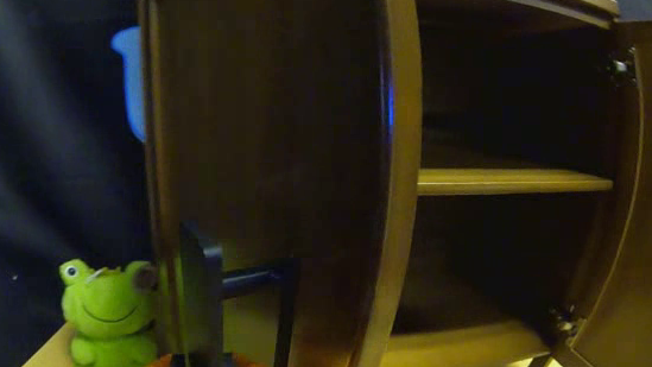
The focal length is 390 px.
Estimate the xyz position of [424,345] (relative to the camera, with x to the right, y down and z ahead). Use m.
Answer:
(0.174, 0.278, 0.539)

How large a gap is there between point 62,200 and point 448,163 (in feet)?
2.616

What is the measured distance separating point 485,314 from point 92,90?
0.928 m

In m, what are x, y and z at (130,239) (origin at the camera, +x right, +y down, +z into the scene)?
(-0.449, 0.153, 0.789)

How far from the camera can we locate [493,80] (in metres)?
0.691

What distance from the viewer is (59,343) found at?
51.1 cm

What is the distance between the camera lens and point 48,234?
0.725m

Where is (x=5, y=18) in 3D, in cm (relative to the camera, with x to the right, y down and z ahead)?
(-68.0, -44.4, 54.8)

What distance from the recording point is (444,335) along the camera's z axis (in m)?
0.558

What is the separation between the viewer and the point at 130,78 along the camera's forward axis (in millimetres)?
671

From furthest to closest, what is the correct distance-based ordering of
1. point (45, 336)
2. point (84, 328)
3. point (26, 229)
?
point (45, 336) > point (26, 229) > point (84, 328)

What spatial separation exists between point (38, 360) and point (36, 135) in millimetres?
554

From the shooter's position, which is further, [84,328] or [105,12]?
[105,12]

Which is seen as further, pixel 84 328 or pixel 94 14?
pixel 94 14

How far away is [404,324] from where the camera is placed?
0.596m

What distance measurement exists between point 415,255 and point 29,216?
0.887 metres

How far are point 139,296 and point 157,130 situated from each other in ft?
1.021

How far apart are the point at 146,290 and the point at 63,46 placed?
2.020 ft

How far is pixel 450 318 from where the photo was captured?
607 mm

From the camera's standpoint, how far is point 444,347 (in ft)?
1.734

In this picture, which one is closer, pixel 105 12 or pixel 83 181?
pixel 105 12

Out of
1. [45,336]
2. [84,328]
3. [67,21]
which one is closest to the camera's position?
[84,328]

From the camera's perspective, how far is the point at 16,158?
0.645m
